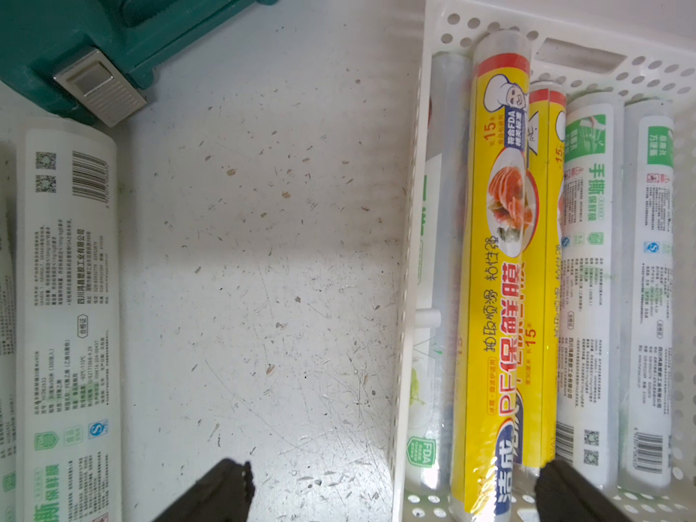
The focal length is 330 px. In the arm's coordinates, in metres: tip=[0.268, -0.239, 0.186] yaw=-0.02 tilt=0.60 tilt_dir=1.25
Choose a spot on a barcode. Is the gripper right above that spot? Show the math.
Barcode: at (91, 169)
Where the gripper would land: (352, 379)
Error right in the image ≈ -0.172 m
Error up in the image ≈ 0.136 m
Image right, in the arm's axes = (cos(yaw), sin(yaw)) = (cos(-0.02), sin(-0.02)) = (1.000, -0.020)
Image up, in the arm's axes = (-sin(yaw), cos(yaw)) = (0.020, 1.000)
Move = error right × image right + error up × image up = -0.172 × (1.000, -0.020) + 0.136 × (0.020, 1.000) = (-0.169, 0.139) m
Target = tip + move = (0.268, -0.239) + (-0.169, 0.139) = (0.099, -0.100) m
Length of the move = √((-0.169)² + 0.139²) = 0.219 m
Lined up (within 0.02 m)? 0.219 ≥ 0.02, so no
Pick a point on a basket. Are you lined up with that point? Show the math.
Basket: at (591, 53)
Where the gripper would land: (352, 379)
Error right in the image ≈ 0.174 m
Error up in the image ≈ 0.233 m
Image right, in the arm's axes = (cos(yaw), sin(yaw)) = (cos(-0.02), sin(-0.02)) = (1.000, -0.020)
Image up, in the arm's axes = (-sin(yaw), cos(yaw)) = (0.020, 1.000)
Move = error right × image right + error up × image up = 0.174 × (1.000, -0.020) + 0.233 × (0.020, 1.000) = (0.179, 0.230) m
Target = tip + move = (0.268, -0.239) + (0.179, 0.230) = (0.447, -0.009) m
Length of the move = √(0.179² + 0.230²) = 0.291 m
Lined up (within 0.02 m)? 0.291 ≥ 0.02, so no
